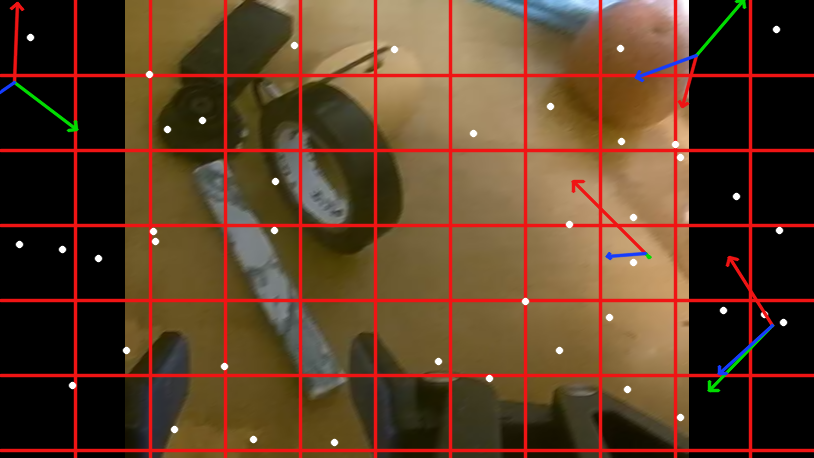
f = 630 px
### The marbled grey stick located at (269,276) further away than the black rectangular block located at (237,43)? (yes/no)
no

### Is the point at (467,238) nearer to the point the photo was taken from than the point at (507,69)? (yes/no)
yes

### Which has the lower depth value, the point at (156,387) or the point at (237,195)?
the point at (156,387)

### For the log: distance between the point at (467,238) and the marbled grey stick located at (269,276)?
106 mm

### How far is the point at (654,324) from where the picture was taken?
328 mm

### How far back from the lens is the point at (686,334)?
331 mm

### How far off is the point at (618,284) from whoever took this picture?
332 mm

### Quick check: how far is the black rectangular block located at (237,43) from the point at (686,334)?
295 mm

